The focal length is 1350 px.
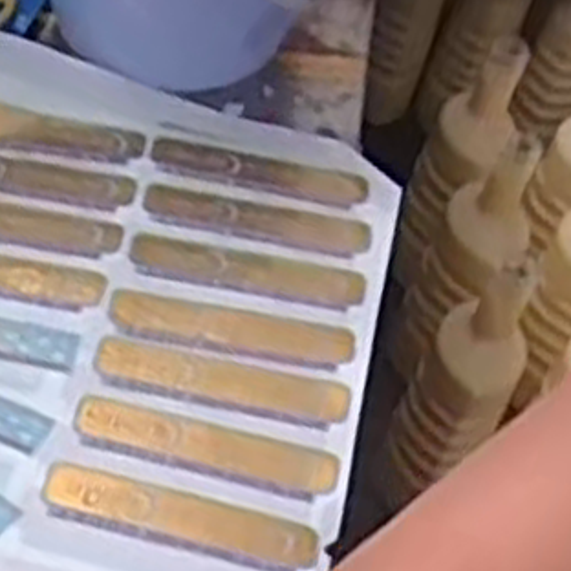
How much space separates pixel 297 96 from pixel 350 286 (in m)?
0.120

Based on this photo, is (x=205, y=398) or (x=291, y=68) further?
(x=291, y=68)

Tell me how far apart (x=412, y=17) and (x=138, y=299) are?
0.915 metres

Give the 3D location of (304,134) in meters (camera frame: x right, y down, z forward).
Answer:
(0.008, -0.066, 0.601)

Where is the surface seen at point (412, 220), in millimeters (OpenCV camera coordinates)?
(118, -60, 1299)

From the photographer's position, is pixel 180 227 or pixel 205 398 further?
pixel 180 227

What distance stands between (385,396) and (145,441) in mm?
752

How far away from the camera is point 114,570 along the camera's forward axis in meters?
0.431

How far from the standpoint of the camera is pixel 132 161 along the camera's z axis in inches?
22.45

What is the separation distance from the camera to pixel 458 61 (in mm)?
1426

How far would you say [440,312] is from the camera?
115.2 centimetres

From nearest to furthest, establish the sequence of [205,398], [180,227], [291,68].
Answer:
[205,398]
[180,227]
[291,68]

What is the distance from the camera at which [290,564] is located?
0.446 metres

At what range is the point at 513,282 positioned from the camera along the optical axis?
99.3 cm

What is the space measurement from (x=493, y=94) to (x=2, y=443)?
81.8cm

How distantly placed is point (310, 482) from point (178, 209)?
0.138m

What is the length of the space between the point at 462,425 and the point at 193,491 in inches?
23.40

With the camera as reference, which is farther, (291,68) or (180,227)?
(291,68)

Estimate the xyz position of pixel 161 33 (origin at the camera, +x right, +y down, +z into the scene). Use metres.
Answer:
(-0.054, -0.110, 0.595)

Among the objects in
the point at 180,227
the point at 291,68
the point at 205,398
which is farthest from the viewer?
the point at 291,68

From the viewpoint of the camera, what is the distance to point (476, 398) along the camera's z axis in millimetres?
1023

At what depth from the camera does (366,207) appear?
571 mm

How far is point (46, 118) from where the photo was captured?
1.900 feet
